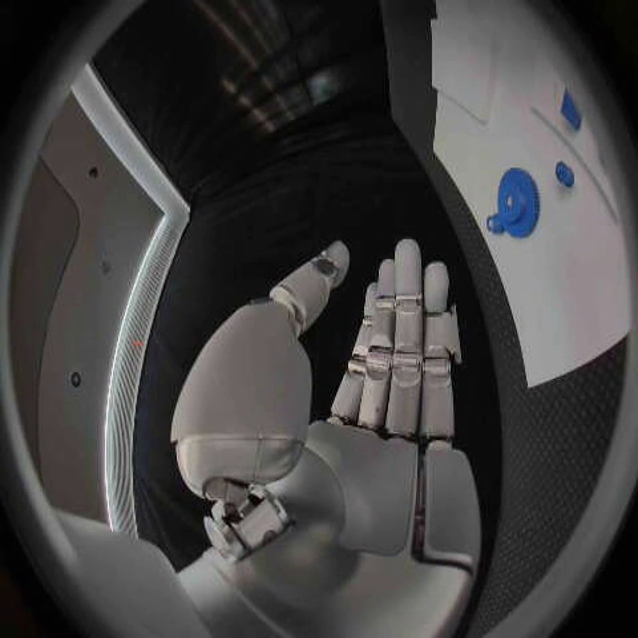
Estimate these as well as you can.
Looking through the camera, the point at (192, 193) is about 1274 millimeters away.
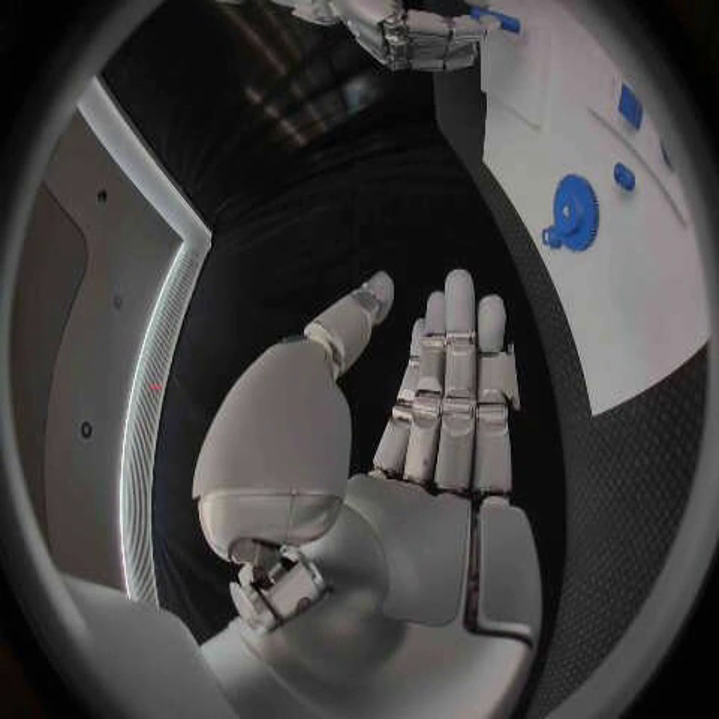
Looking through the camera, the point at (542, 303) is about 197 millimeters away.
